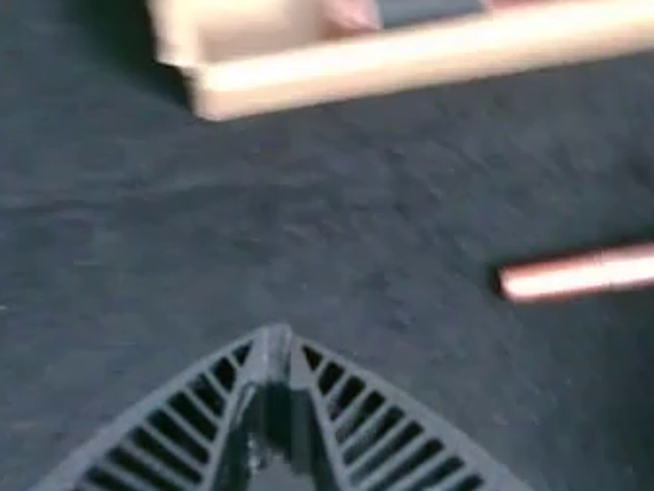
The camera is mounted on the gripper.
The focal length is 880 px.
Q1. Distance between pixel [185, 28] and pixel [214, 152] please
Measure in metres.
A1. 0.036m

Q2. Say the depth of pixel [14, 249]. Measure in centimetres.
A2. 22.9cm

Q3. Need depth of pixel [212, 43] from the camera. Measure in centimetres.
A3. 23.0cm

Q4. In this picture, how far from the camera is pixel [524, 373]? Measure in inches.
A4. 9.4in

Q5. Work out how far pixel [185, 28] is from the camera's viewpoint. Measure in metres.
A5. 0.214m

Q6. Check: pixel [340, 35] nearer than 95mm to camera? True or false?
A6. false

